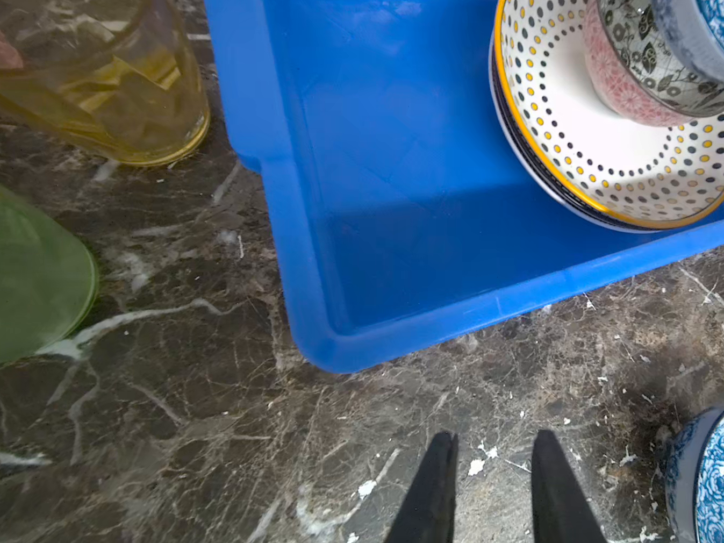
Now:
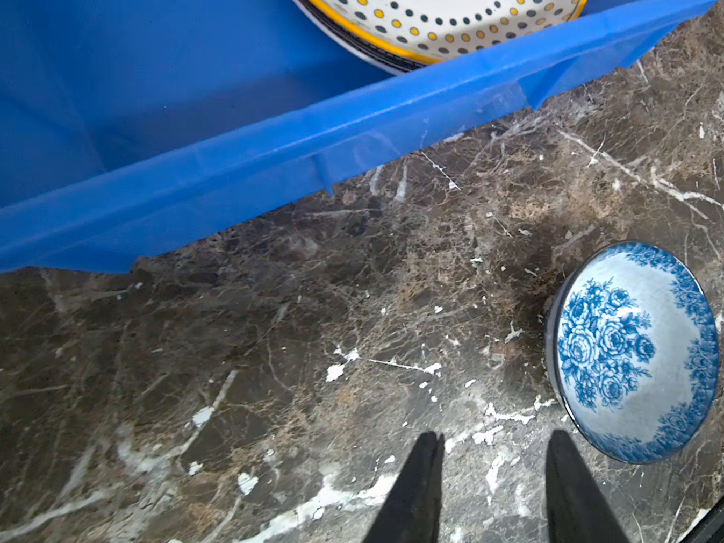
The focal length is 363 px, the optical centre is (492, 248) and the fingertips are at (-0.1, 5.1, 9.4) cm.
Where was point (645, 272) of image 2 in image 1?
out of view
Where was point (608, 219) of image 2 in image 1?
[716, 357]
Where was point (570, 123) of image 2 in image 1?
[689, 262]
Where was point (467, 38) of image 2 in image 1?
[631, 189]
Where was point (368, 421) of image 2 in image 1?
[497, 523]
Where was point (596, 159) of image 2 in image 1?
[710, 299]
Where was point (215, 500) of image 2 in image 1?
out of view
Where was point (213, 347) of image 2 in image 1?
[384, 423]
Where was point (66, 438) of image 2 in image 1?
[260, 488]
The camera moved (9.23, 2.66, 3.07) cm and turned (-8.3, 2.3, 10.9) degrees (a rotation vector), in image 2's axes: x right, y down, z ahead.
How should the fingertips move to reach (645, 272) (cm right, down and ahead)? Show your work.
In image 1: out of view, so can't triangulate
Depth by eye ≈ 24.5 cm
Right of the camera = (x − centre x) × depth / focal length = (645 − 492) × 24.5 / 363 = 10.3 cm
Down from the camera = (y − centre y) × depth / focal length = (272 − 248) × 24.5 / 363 = 1.6 cm
Offset = (right, down, depth) − fingertips = (10.3, 1.6, 24.5) − (-0.1, 5.1, 9.4) = (10.4, -3.5, 15.1) cm
Between the fingers? no
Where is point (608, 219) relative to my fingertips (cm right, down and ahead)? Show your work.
In image 1: (716, 357)
Lens distortion: small
Without the rotation = (716, 357) rotated by (8.3, -2.3, -10.9) degrees = (702, 260)
Shift in x = 702 − 608 = 94 px
Pixels from centre = 702 − 492 = 210 px
Depth = (focal length × move right − pixels from centre × move ahead) / shift = (363 × 9.23 − 210 × 3.07) / 94 = (3350.49 − 644.7) / 94 = 2705.79 / 94 = 28.8 cm
Right of the camera = (x − centre x) × depth / focal length = (608 − 492) × 28.8 / 363 = 9.2 cm
Down from the camera = (y − centre y) × depth / focal length = (219 − 248) × 28.8 / 363 = -2.3 cm
Offset = (right, down, depth) − fingertips = (9.2, -2.3, 28.8) − (-0.1, 5.1, 9.4) = (9.3, -7.4, 19.4) cm
Between the fingers? no
